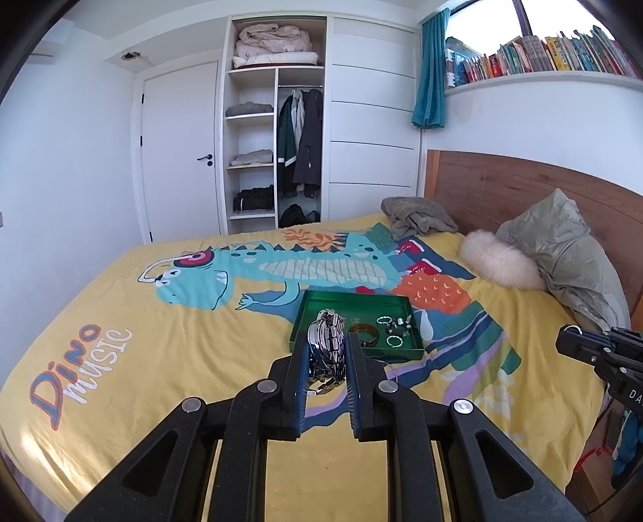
(1) Which object lies further away from the lens, point (387, 391) or point (274, 109)?
Solution: point (274, 109)
(2) camera to point (424, 366) distance pls
In cm, please. Round it. Say it as you would aloud.
Solution: forty-nine centimetres
(3) If I'm looking through this camera, how far away is point (326, 88) in cm? Round it. Say it as you would aloud.
Solution: one hundred thirty-four centimetres
(4) Please report the distance between the lens and point (364, 317). In cm, please. Round it. Say it as you would aloud.
Solution: sixty-five centimetres
(5) What's the camera depth reading for point (358, 91) in cm? Round it. Say it as you would aloud.
Solution: one hundred thirty-eight centimetres
